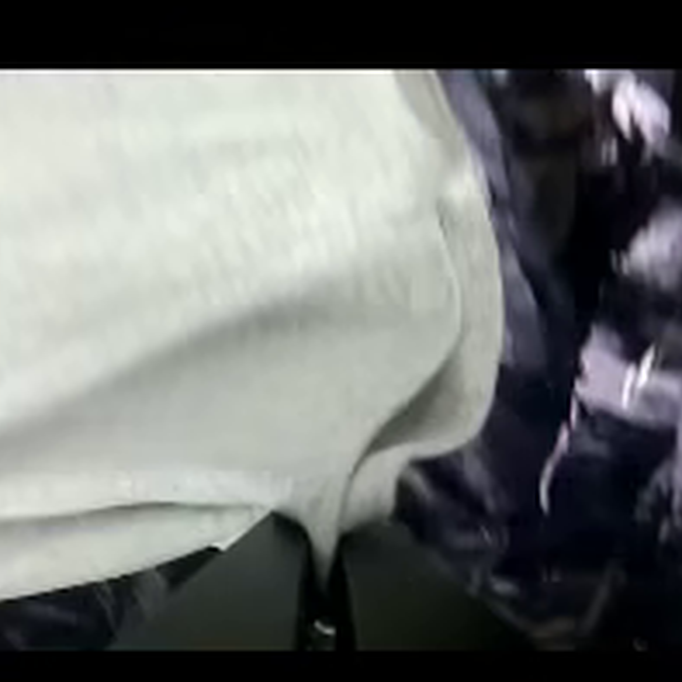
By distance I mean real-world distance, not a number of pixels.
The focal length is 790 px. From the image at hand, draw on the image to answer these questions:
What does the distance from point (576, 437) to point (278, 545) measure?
147mm

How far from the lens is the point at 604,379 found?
24.0cm

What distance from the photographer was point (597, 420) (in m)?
0.247

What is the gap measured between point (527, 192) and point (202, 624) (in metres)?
0.163

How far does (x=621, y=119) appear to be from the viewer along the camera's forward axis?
210mm

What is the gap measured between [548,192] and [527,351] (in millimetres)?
49

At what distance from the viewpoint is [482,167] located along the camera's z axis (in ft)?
0.745

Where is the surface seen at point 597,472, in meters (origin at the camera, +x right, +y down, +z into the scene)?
(0.081, 0.042, 0.253)

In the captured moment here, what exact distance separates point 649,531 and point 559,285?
0.088m

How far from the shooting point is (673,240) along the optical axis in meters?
0.218

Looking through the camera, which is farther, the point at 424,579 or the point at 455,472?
the point at 455,472

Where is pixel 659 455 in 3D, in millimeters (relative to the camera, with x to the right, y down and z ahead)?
(96, 35, 244)

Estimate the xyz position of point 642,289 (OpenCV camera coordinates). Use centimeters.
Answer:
(8.3, -1.4, 22.6)

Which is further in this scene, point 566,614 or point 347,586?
point 566,614

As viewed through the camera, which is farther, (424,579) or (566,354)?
(566,354)

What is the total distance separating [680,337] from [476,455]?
0.074 meters

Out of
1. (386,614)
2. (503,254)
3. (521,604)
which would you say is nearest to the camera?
(386,614)

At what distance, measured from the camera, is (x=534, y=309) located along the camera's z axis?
0.239 meters

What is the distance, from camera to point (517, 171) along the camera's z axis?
224 mm

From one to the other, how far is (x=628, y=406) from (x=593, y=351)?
0.067ft

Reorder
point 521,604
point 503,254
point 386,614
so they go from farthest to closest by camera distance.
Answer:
1. point 521,604
2. point 503,254
3. point 386,614

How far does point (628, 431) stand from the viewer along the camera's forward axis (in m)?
0.244

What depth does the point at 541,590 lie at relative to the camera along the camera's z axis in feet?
0.917
